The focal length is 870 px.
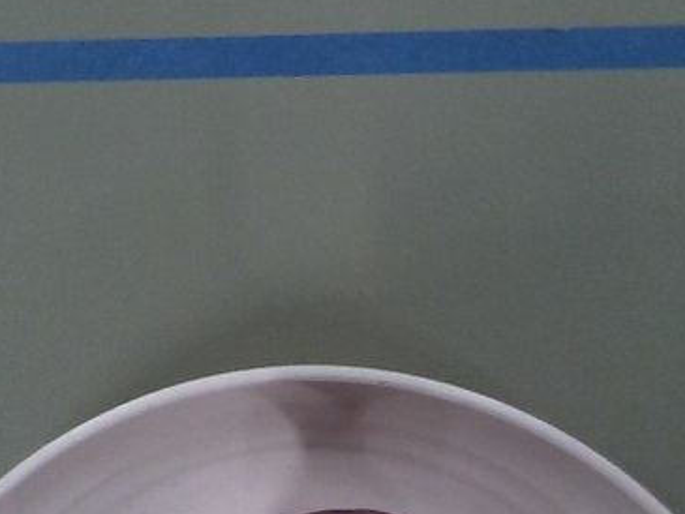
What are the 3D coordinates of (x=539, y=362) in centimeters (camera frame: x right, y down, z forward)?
(4.4, 2.4, 20.2)

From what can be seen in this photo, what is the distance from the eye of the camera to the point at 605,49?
0.664 feet

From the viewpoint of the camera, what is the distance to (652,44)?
20.3 centimetres

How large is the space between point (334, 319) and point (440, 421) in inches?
1.35

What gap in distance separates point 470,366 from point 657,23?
89 millimetres

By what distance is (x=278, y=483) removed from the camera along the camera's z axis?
19.3 centimetres

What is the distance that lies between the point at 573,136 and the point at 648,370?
0.055m

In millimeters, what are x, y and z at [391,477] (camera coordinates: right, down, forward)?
(10, 48, 192)

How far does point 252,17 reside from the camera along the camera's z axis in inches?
7.85

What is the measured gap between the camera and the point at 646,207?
20.3 cm

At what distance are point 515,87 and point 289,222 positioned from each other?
0.060 m

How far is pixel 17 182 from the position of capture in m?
0.198

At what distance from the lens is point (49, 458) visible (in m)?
0.174

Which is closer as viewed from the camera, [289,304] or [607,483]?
[607,483]

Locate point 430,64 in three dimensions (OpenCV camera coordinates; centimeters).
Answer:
(2.0, -4.4, 20.1)

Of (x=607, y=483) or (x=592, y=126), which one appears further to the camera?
(x=592, y=126)

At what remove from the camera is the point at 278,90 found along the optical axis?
200mm

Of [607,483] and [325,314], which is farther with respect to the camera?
[325,314]

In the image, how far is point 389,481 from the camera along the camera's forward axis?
19.2 centimetres

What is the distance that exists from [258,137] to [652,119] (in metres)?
0.089

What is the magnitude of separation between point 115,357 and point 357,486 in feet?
0.204
